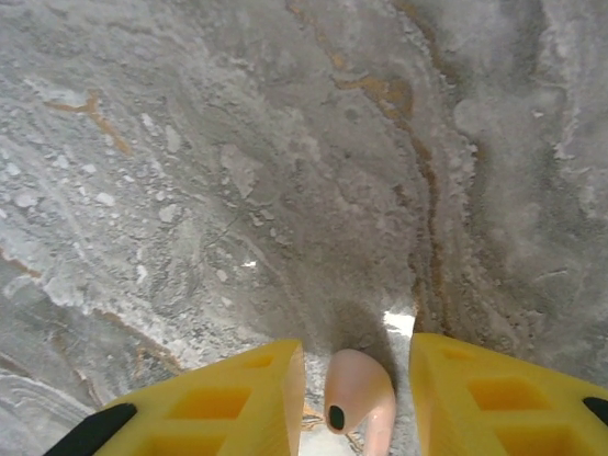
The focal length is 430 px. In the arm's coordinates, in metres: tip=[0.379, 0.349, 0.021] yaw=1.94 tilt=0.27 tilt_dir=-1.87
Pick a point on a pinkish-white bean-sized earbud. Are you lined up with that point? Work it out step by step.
Pinkish-white bean-sized earbud: pixel (359, 390)
Where the gripper would land: (357, 355)
Gap right in the image ≈ 0.002 m
Gap up in the image ≈ -0.004 m
Image right, in the arm's axes = (cos(yaw), sin(yaw)) = (cos(1.94), sin(1.94)) = (-0.361, 0.933)
Image up, in the arm's axes = (-sin(yaw), cos(yaw)) = (-0.933, -0.361)
Move = gap right × image right + gap up × image up = 0.002 × (-0.361, 0.933) + (-0.004) × (-0.933, -0.361) = (0.003, 0.003) m
New position = tip + move = (0.379, 0.349) + (0.003, 0.003) = (0.382, 0.352) m
Length of the move = √(0.003² + 0.003²) = 0.004 m
Lined up (within 0.02 m)? 0.004 < 0.02, so yes
